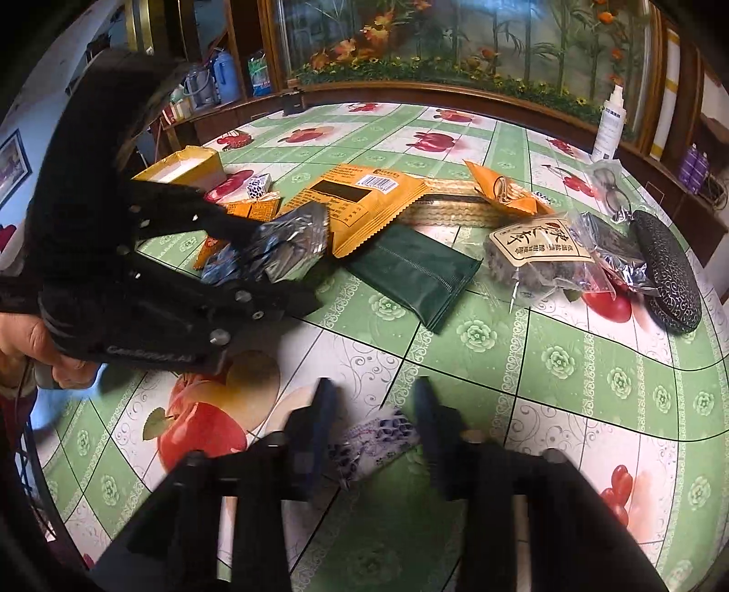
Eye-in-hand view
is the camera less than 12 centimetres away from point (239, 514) yes
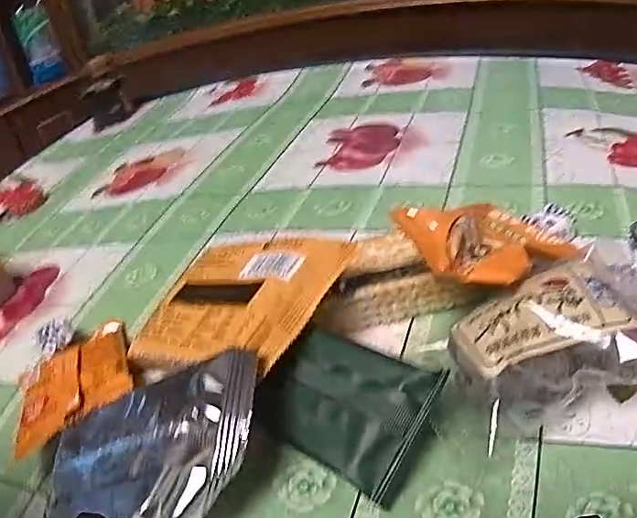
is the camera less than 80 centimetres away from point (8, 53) no
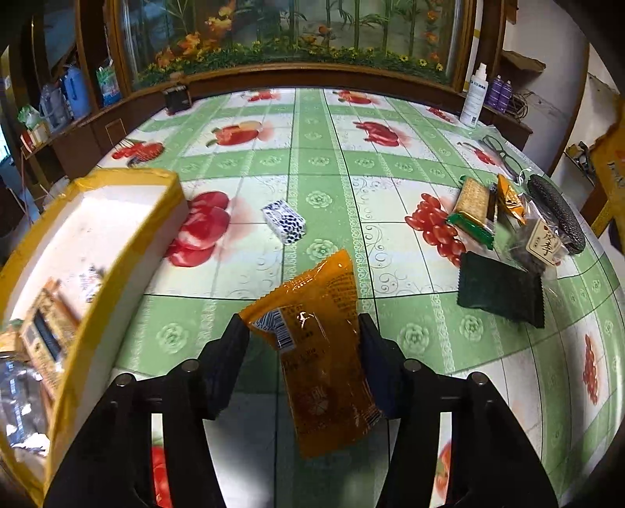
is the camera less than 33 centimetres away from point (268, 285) yes
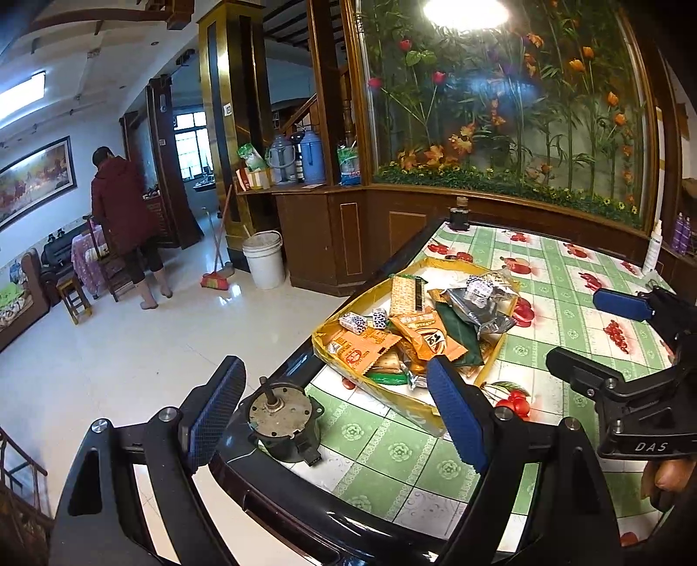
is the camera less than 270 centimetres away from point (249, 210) yes
